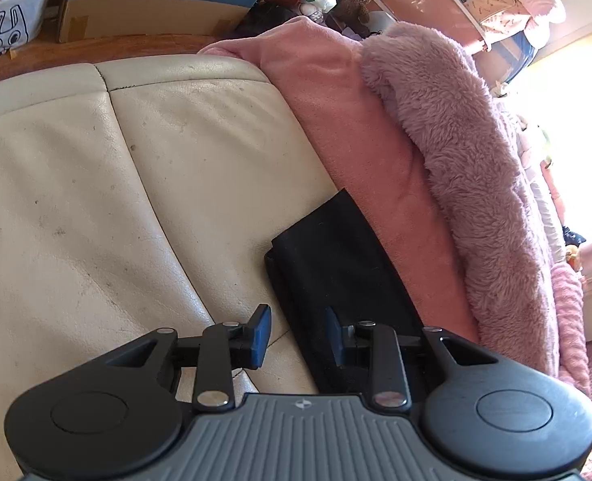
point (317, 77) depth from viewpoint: 28.1 cm.
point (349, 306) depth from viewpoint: 19.4 cm.
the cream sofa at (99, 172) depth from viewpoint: 14.6 cm.
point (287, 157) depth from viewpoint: 25.1 cm.
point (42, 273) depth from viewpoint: 11.1 cm.
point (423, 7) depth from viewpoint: 113.2 cm.
